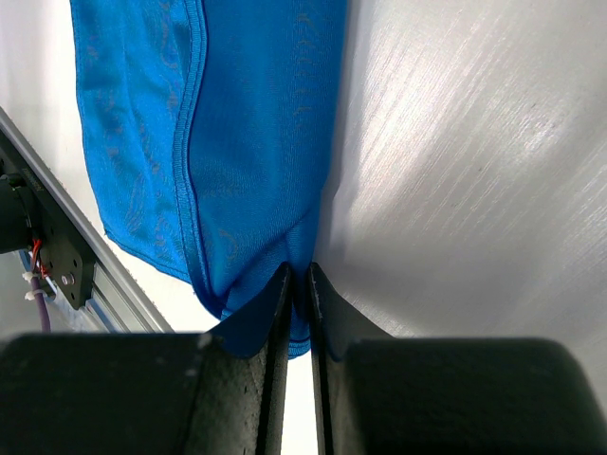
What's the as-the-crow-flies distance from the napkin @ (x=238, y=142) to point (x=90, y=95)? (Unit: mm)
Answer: 112mm
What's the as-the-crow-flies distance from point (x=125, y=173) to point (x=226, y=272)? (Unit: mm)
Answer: 91mm
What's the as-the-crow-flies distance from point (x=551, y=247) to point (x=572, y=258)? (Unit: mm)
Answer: 5mm
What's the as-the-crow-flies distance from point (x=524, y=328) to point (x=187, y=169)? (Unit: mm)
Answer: 131mm
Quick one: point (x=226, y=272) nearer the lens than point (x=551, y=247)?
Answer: No
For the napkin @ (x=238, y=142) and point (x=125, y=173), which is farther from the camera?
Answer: Point (x=125, y=173)
